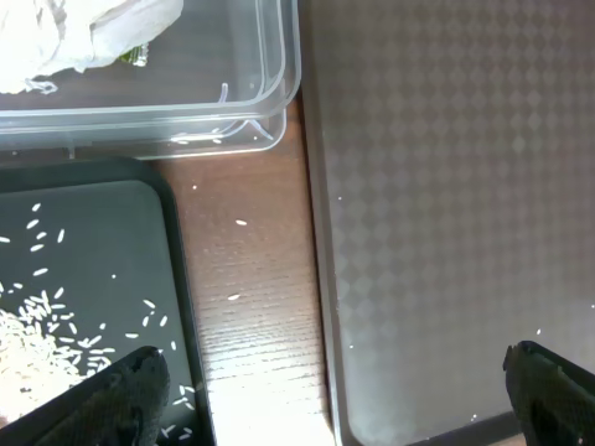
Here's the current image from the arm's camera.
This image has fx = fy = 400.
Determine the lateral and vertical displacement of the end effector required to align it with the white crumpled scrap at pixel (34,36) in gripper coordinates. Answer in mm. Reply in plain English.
The in-plane displacement from the gripper axis to the white crumpled scrap at pixel (34,36) amounts to 131 mm to the left and 69 mm up.

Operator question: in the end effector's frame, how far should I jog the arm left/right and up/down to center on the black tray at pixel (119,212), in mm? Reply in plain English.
Aligning the claw with the black tray at pixel (119,212) in the gripper frame takes 121 mm to the left and 22 mm down.

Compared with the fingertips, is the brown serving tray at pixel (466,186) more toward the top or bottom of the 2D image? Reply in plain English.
The brown serving tray at pixel (466,186) is nearer the top of the 2D image than the fingertips.

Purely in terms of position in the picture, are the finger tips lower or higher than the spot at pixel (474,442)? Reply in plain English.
In the picture, the finger tips appear higher than the spot at pixel (474,442).

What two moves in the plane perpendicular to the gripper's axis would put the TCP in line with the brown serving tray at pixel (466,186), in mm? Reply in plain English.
The sideways and vertical offset from the gripper's axis to the brown serving tray at pixel (466,186) is 101 mm to the right and 36 mm down.

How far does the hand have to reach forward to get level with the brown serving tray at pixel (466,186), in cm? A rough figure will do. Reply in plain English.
The gripper's remaining advance to be level with the brown serving tray at pixel (466,186) is 21 cm.

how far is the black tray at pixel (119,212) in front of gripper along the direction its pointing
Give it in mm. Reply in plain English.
Ignoring sideways offset, the black tray at pixel (119,212) is ahead of the fingertips along the approach axis by 136 mm.

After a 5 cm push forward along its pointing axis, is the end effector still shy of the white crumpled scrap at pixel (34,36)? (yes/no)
Yes.

